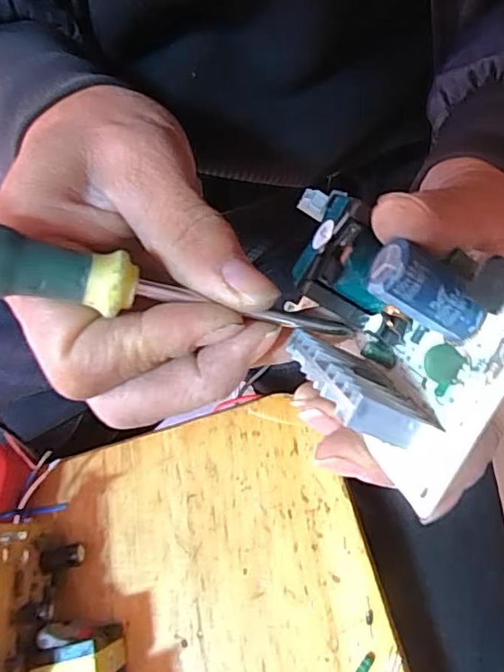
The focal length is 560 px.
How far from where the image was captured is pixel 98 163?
18.0 centimetres

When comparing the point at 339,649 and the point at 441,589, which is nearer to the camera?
the point at 339,649

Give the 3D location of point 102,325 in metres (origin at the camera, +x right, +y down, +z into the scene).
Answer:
(-0.042, -0.004, 0.166)

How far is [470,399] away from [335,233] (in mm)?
67

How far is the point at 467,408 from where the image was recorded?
147 millimetres

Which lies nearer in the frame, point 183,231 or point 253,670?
point 183,231

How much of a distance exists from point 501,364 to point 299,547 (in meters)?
0.172

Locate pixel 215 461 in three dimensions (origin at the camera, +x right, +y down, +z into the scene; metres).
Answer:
(-0.017, 0.062, 0.295)

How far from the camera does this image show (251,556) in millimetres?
280

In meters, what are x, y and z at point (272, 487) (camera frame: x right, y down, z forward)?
(0.012, 0.074, 0.289)

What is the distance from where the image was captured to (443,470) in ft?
0.481

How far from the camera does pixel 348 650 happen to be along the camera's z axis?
0.867 ft

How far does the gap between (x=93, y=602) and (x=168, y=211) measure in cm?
19.9

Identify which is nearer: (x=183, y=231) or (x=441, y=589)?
(x=183, y=231)

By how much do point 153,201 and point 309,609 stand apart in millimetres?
202

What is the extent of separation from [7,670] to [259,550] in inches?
4.25

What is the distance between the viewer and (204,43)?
0.262 metres

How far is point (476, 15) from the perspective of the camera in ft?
0.800

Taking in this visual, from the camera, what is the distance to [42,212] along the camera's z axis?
171 millimetres

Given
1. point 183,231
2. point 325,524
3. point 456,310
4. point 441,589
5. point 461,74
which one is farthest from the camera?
point 441,589

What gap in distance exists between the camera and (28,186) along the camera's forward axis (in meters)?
0.173

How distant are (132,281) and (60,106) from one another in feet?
0.280

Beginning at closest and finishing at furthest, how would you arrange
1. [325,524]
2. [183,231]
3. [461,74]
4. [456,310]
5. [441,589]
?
[456,310], [183,231], [461,74], [325,524], [441,589]
